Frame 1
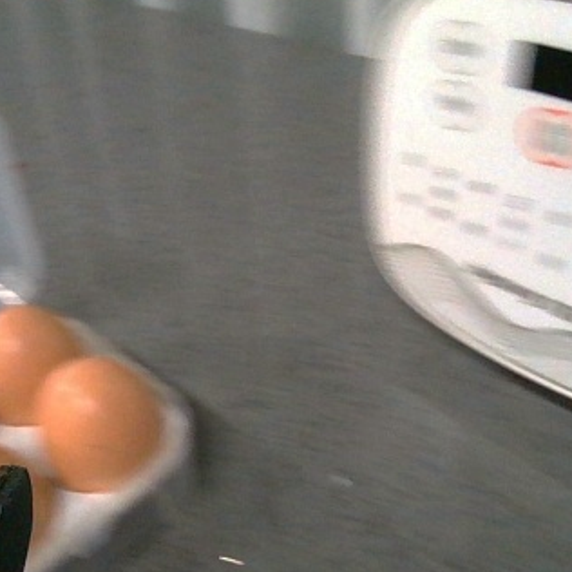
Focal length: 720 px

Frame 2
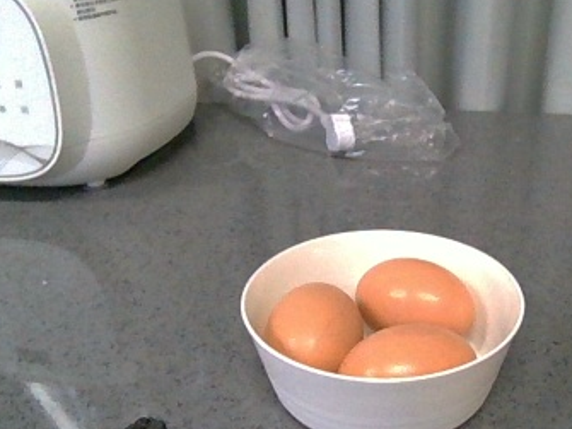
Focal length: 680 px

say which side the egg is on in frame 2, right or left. right
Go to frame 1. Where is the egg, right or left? left
